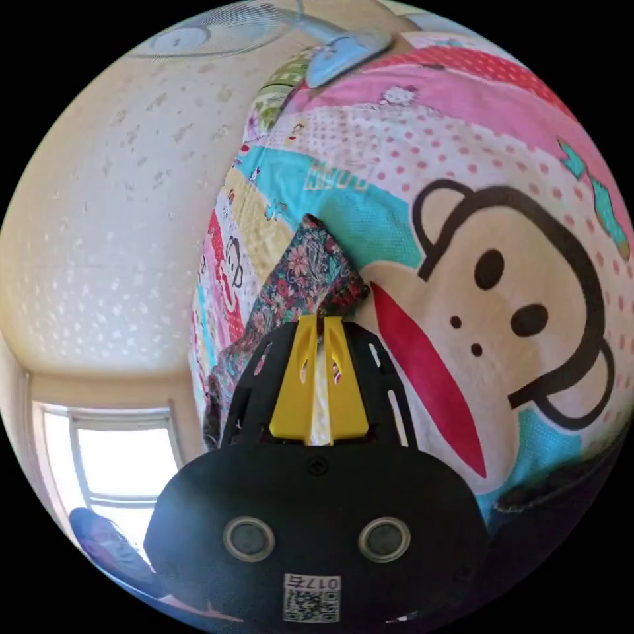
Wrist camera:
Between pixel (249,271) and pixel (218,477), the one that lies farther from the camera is pixel (249,271).
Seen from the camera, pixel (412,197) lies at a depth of 4.9 inches.
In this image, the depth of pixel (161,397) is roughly 49.7 inches.
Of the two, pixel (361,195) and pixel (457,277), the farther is pixel (361,195).
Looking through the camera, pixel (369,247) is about 6.3 inches away.
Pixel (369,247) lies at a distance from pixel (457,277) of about 3.3 inches.
